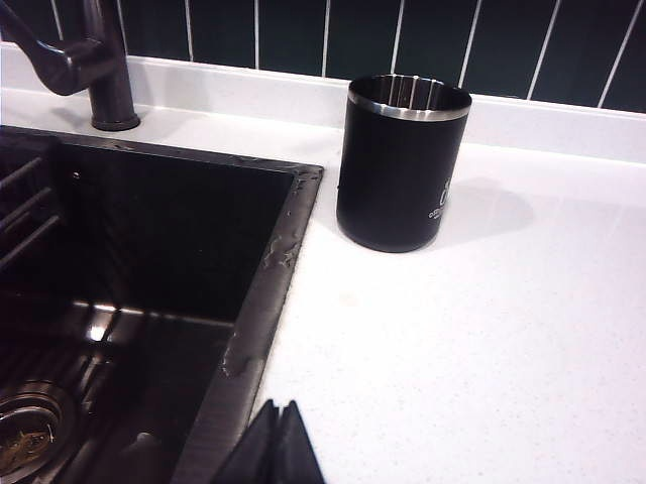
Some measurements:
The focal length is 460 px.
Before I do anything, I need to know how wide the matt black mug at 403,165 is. Roughly 7.9 cm.
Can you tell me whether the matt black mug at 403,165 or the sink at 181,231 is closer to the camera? The matt black mug.
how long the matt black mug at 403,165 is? Roughly 13.4 cm.
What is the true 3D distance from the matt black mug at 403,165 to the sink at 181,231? Roughly 27.3 cm.
